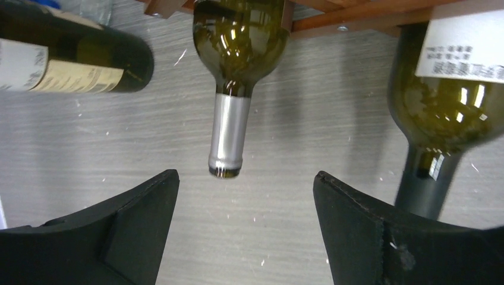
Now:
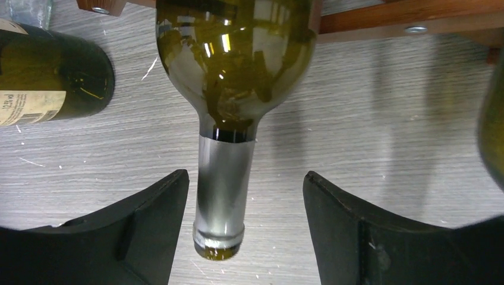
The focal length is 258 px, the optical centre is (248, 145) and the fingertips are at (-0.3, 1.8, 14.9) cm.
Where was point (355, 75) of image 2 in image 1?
[328, 63]
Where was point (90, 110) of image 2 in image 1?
[135, 87]
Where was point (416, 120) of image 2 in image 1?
[372, 96]
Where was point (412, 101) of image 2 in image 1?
[369, 82]
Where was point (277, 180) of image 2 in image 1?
[271, 142]
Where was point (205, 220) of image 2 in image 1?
[216, 148]
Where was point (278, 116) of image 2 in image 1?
[273, 92]
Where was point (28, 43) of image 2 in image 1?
[103, 35]
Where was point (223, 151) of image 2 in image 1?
[230, 102]
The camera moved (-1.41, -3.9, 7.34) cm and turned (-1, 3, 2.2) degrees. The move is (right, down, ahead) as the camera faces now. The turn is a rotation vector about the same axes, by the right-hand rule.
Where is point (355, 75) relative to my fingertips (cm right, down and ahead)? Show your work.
Same point in image 1: (328, 63)
Lens distortion: small
With the camera's turn undone = (328, 63) rotated by (1, -3, -2.2) degrees = (311, 56)
Disparity in x = 311 − 355 = -44 px
Pixels from centre = 311 − 248 = 63 px
Depth = (focal length × move right − pixels from centre × move ahead) ÷ disparity = (258 × (-1.41) − 63 × 7.34) ÷ (-44) = (-363.78 − 462.42) ÷ (-44) = -826.2 ÷ (-44) = 18.8 cm
Right of the camera = (x − centre x) × depth ÷ focal length = (355 − 248) × 18.8 ÷ 258 = 7.8 cm
Down from the camera = (y − centre y) × depth ÷ focal length = (75 − 145) × 18.8 ÷ 258 = -5.1 cm
From the fingertips = (right, down, depth) − fingertips = (7.8, -5.1, 18.8) − (-0.3, 1.8, 14.9) = (8.1, -6.9, 3.9) cm
If I closed now, would that point be between the fingertips? no
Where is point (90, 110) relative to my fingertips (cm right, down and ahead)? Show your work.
Same point in image 1: (135, 87)
Lens distortion: small
With the camera's turn undone = (135, 87) rotated by (1, -3, -2.2) degrees = (116, 86)
Disparity in x = 116 − 90 = 26 px
Pixels from centre = 116 − 248 = -132 px
Depth = (focal length × move right − pixels from centre × move ahead) ÷ disparity = (258 × (-1.41) − (-132) × 7.34) ÷ 26 = (-363.78 − (-968.88)) ÷ 26 = 605.1 ÷ 26 = 23.3 cm
Right of the camera ≈ -14.5 cm
Down from the camera ≈ -3.2 cm
From the fingertips = (right, down, depth) − fingertips = (-14.5, -3.2, 23.3) − (-0.3, 1.8, 14.9) = (-14.2, -5.0, 8.4) cm
If I closed now, would that point be between the fingertips? no
